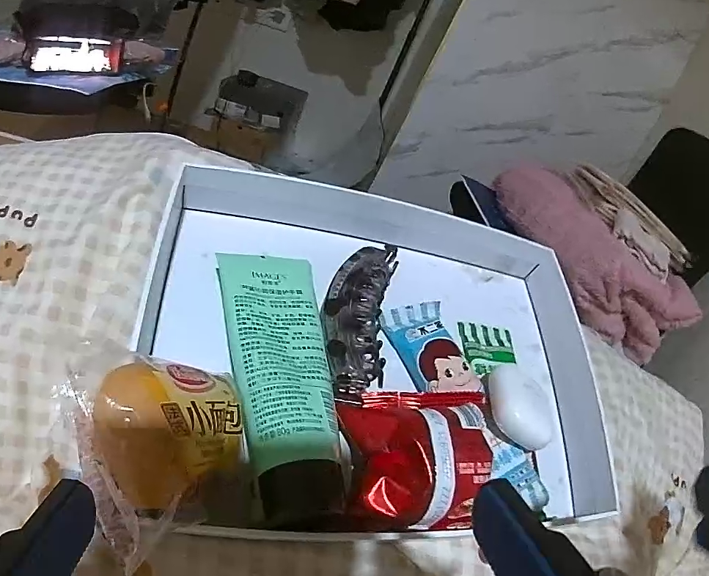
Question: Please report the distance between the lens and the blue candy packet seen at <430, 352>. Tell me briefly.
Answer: The distance between the lens and the blue candy packet seen at <430, 352> is 0.249 m.

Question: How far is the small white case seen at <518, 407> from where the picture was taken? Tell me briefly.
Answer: The distance between the lens and the small white case seen at <518, 407> is 0.219 m.

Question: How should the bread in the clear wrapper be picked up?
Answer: Grip it gently around the sides so the soft bread isn't squashed.

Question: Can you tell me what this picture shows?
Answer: A shallow white box holding a green tube, a dark hair claw clip, wrapped snacks and a smooth white case sits on a checked cover, with a gripper's dark fingers at the bottom edge.

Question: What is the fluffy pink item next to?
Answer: It is next to the white box, just beyond its right side.

